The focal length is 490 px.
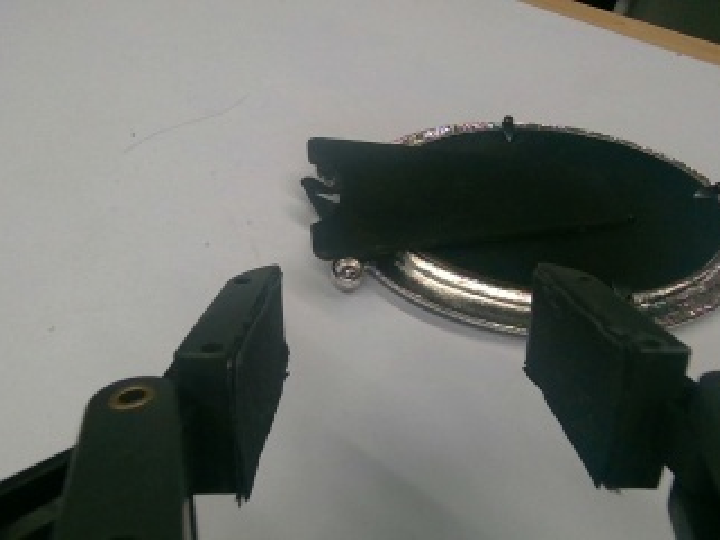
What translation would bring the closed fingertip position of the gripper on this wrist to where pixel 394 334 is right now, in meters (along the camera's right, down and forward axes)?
(0.002, 0.015, 0.054)

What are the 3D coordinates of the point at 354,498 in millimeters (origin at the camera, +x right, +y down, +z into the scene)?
(-1, 61, 131)

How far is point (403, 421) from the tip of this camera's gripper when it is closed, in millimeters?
51

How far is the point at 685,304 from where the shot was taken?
17.2 centimetres

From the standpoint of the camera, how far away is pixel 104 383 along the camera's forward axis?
14.7 cm

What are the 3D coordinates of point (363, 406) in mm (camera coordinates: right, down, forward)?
(1, 41, 148)

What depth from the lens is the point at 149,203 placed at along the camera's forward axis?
0.653 ft

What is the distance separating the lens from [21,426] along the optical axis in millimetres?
137

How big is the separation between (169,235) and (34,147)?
0.286ft

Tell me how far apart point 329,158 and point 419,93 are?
0.322 feet

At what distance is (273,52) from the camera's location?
0.951ft

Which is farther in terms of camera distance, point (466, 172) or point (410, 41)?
point (410, 41)

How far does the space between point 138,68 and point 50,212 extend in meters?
0.117

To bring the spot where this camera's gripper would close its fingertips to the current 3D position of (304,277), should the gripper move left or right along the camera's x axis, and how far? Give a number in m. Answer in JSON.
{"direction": "left", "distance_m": 0.030}

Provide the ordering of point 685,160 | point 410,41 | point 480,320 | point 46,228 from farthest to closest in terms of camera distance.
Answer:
point 410,41, point 685,160, point 46,228, point 480,320

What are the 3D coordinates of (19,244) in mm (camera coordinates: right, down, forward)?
(-125, -10, 180)

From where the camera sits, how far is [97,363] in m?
0.151

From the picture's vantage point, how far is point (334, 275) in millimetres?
169

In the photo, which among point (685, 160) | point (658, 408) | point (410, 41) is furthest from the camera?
point (410, 41)

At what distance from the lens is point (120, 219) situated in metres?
0.192

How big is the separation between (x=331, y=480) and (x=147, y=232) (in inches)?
4.60

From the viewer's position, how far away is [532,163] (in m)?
0.214

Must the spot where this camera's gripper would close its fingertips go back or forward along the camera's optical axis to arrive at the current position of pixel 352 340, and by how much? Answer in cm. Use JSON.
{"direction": "forward", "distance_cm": 5.1}

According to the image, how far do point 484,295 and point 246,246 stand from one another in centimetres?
9.0

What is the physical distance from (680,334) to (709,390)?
0.431 ft

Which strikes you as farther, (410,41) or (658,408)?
(410,41)

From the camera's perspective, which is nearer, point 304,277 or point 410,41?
point 304,277
